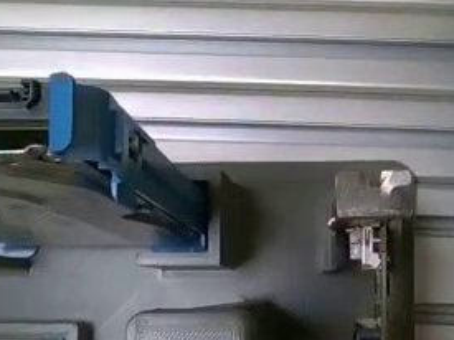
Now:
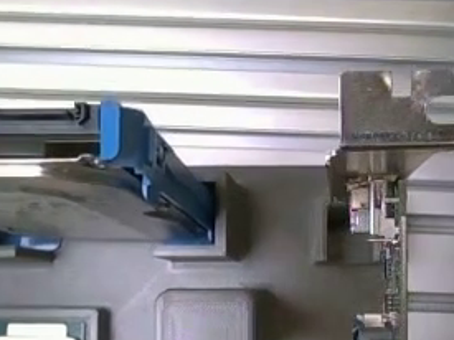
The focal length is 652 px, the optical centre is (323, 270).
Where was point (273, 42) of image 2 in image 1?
[274, 23]
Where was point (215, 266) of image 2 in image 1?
[210, 275]
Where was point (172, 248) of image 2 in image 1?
[160, 256]
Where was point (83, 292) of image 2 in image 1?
[62, 305]
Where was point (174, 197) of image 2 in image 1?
[155, 197]
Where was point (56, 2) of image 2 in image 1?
out of view
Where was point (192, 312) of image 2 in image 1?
[172, 339]
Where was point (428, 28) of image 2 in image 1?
[448, 7]
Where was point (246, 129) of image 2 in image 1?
[245, 121]
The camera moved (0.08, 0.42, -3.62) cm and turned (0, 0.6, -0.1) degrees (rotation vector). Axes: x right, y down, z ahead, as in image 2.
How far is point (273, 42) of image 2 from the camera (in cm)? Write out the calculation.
In image 1: (274, 23)
Lens distortion: small
Without the rotation = (274, 23) rotated by (0, -0.6, 0.1) degrees = (268, 23)
Parallax in y = 23 − 42 = -19 px
Pixels from centre = 23 − 270 = -247 px
Depth = (focal length × move down − pixels from centre × move ahead) ÷ parallax = (652 × 0.42 − (-247) × (-3.62)) ÷ (-19) = (273.84 − 894.14) ÷ (-19) = -620.3 ÷ (-19) = 32.6 cm
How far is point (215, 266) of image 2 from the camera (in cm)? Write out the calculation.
In image 1: (210, 275)
Lens distortion: small
Without the rotation = (210, 275) rotated by (0, -0.6, 0.1) degrees = (203, 275)
Parallax in x = 203 − 215 = -12 px
Pixels from centre = 203 − 323 = -120 px
Depth = (focal length × move right − pixels from centre × move ahead) ÷ parallax = (652 × 0.08 − (-120) × (-3.62)) ÷ (-12) = (52.16 − 434.4) ÷ (-12) = -382.24 ÷ (-12) = 31.9 cm
